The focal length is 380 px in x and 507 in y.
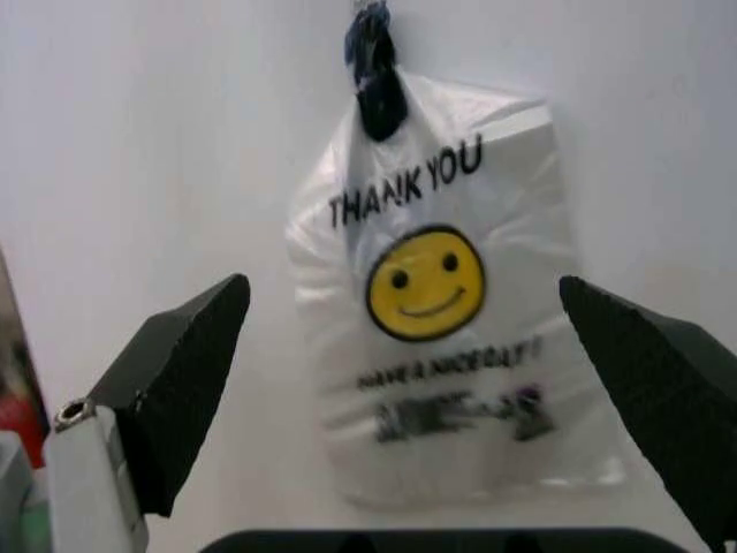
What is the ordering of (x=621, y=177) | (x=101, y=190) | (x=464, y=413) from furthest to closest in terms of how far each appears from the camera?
1. (x=101, y=190)
2. (x=464, y=413)
3. (x=621, y=177)

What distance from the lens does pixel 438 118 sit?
0.367 metres

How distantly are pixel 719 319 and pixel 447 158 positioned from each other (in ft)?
0.834

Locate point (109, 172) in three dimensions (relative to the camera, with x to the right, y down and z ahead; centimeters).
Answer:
(-39.3, -12.2, 57.1)

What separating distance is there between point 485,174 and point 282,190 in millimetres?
240

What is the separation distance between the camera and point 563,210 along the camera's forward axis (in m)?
0.339

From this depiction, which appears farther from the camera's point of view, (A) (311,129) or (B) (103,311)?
(B) (103,311)

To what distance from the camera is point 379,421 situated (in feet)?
1.408

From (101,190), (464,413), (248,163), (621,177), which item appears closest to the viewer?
(621,177)

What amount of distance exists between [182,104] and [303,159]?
195mm

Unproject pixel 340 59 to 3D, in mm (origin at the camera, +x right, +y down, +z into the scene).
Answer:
(-27, -180, 410)

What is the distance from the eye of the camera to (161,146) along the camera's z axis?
524 mm

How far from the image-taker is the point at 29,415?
29.58 inches

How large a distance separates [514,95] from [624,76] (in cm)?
8.9

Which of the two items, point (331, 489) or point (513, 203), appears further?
point (331, 489)

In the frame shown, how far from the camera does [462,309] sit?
14.83 inches

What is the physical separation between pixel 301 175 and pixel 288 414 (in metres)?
0.235

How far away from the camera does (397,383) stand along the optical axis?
41.3 cm

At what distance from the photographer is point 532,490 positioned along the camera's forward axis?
0.387 metres

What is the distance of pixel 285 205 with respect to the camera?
46.0 centimetres

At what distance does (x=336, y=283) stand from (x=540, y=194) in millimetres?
216

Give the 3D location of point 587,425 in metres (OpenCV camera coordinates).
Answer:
(0.214, 0.106, 0.354)

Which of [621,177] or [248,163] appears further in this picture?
[248,163]
